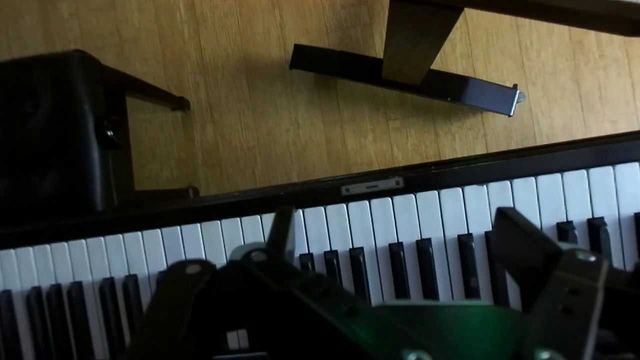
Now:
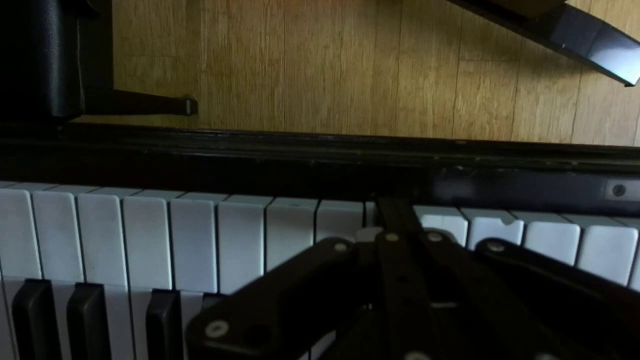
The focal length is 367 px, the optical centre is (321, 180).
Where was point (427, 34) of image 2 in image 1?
[359, 107]
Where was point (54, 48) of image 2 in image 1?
[97, 171]
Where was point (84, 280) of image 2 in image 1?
[128, 273]
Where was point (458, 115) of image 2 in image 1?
[397, 161]
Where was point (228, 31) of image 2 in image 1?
[214, 132]
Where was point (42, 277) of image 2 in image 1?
[110, 276]
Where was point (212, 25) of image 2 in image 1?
[202, 130]
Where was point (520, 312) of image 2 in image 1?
on the gripper
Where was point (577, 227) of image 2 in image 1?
[322, 208]
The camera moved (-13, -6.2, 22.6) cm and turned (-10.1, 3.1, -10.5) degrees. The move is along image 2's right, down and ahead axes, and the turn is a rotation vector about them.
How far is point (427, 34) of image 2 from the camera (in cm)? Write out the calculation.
Match in image 1: (359, 107)
Lens distortion: small
Corrected for the turn = (359, 107) rotated by (10.1, -3.1, 10.5) degrees = (360, 44)
Parallax in x = 360 - 427 = -67 px
Pixels from centre = 360 - 321 = 39 px
Depth = (focal length × move right - pixels from centre × move ahead) / parallax = (367 × (-13) - 39 × 22.6) / (-67) = (-4771 - 881.4) / (-67) = -5652.4 / (-67) = 84.4 cm
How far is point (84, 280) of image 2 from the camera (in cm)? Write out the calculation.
Match in image 1: (128, 273)
Lens distortion: small
Corrected for the turn = (128, 273) rotated by (10.1, -3.1, 10.5) degrees = (98, 170)
Parallax in y = 170 - 280 = -110 px
Pixels from centre = 170 - 180 = -10 px
Depth = (focal length × move down - pixels from centre × move ahead) / parallax = (367 × (-6.2) - (-10) × 22.6) / (-110) = (-2275.4 - (-226)) / (-110) = -2049.4 / (-110) = 18.6 cm
